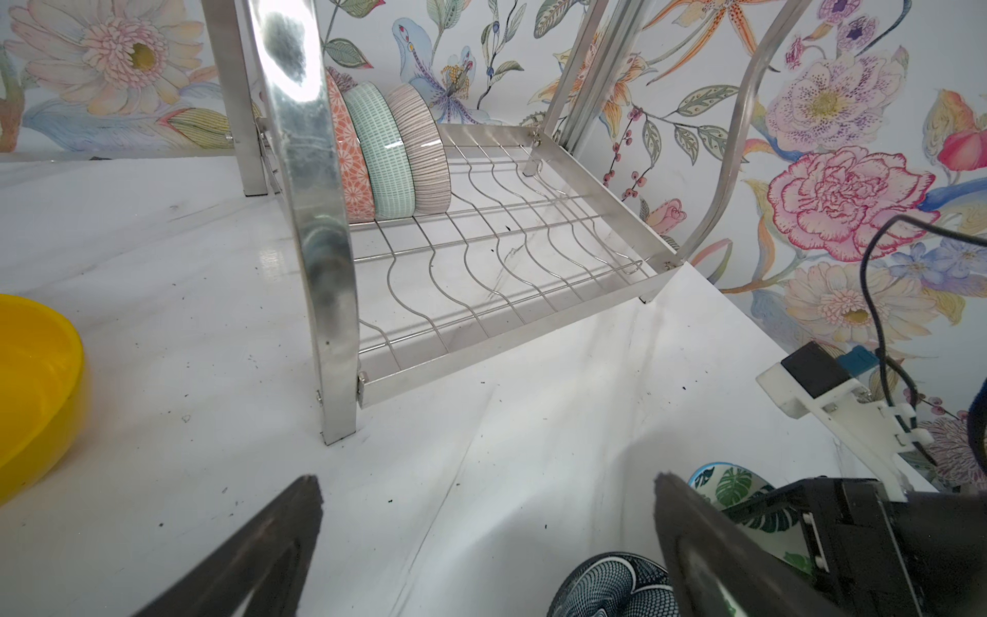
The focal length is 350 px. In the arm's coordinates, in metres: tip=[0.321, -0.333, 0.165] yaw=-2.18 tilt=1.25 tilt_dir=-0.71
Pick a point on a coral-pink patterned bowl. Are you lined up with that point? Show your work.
Coral-pink patterned bowl: at (350, 155)
Going straight down, the gripper lands at: (408, 587)
Gap right in the picture ≈ -0.091 m
Gap up in the picture ≈ 0.224 m
Picture right, in the arm's axes = (cos(yaw), sin(yaw)) = (cos(-2.18), sin(-2.18)) = (-0.572, -0.820)
Picture up, in the arm's axes = (-sin(yaw), cos(yaw)) = (0.820, -0.572)
Move = gap right × picture right + gap up × picture up = -0.091 × (-0.572, -0.820) + 0.224 × (0.820, -0.572) = (0.236, -0.054) m
Target = tip + move = (0.321, -0.333) + (0.236, -0.054) = (0.557, -0.387) m
Distance to move = √(0.236² + (-0.054)²) = 0.242 m
Lined up (within 0.02 m)? 0.242 ≥ 0.02, so no
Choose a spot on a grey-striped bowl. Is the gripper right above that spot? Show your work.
Grey-striped bowl: at (424, 149)
Going straight down, the gripper lands at: (408, 587)
Gap right in the picture ≈ -0.041 m (measured parallel to the ground, though from here the point appears right of the landing spot)
Gap up in the picture ≈ 0.263 m
Picture right, in the arm's axes = (cos(yaw), sin(yaw)) = (cos(-2.18), sin(-2.18)) = (-0.572, -0.820)
Picture up, in the arm's axes = (-sin(yaw), cos(yaw)) = (0.820, -0.572)
Move = gap right × picture right + gap up × picture up = -0.041 × (-0.572, -0.820) + 0.263 × (0.820, -0.572) = (0.239, -0.117) m
Target = tip + move = (0.321, -0.333) + (0.239, -0.117) = (0.560, -0.450) m
Distance to move = √(0.239² + (-0.117)²) = 0.266 m
Lined up (within 0.02 m)? 0.266 ≥ 0.02, so no
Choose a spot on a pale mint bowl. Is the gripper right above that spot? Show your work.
Pale mint bowl: at (384, 155)
Going straight down, the gripper lands at: (408, 587)
Gap right in the picture ≈ -0.070 m
Gap up in the picture ≈ 0.243 m
Picture right, in the arm's axes = (cos(yaw), sin(yaw)) = (cos(-2.18), sin(-2.18)) = (-0.572, -0.820)
Picture up, in the arm's axes = (-sin(yaw), cos(yaw)) = (0.820, -0.572)
Move = gap right × picture right + gap up × picture up = -0.070 × (-0.572, -0.820) + 0.243 × (0.820, -0.572) = (0.239, -0.082) m
Target = tip + move = (0.321, -0.333) + (0.239, -0.082) = (0.560, -0.415) m
Distance to move = √(0.239² + (-0.082)²) = 0.253 m
Lined up (within 0.02 m)? 0.253 ≥ 0.02, so no
